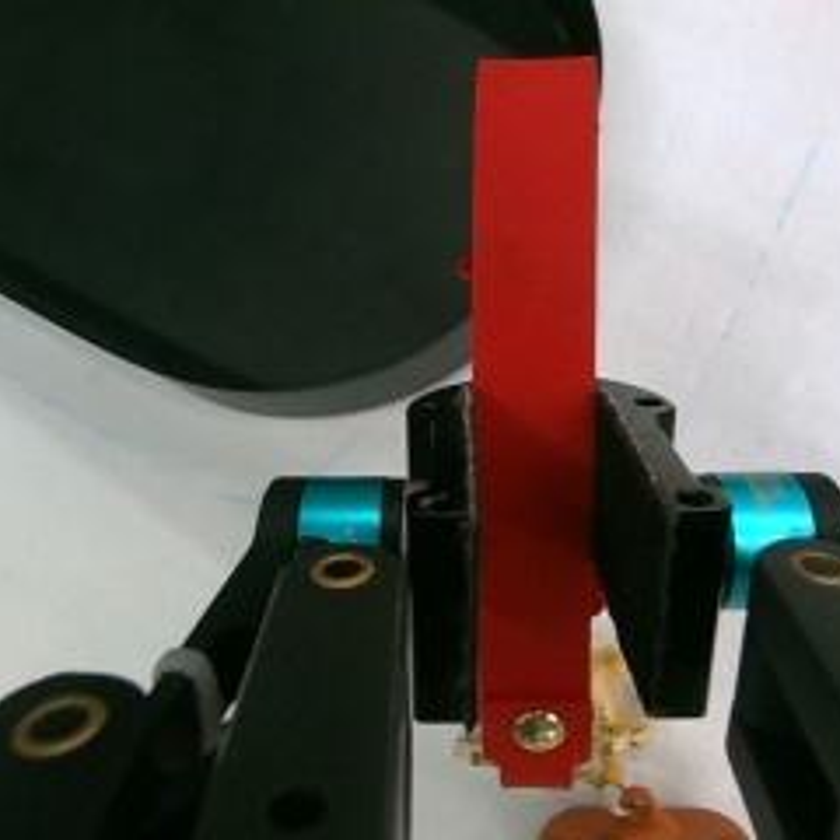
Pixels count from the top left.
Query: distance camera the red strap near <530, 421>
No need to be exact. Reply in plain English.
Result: About 10 cm from the camera.
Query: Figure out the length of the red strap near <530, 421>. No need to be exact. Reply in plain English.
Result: Roughly 9 cm at its longest.
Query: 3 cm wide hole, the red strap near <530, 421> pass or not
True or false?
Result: True.
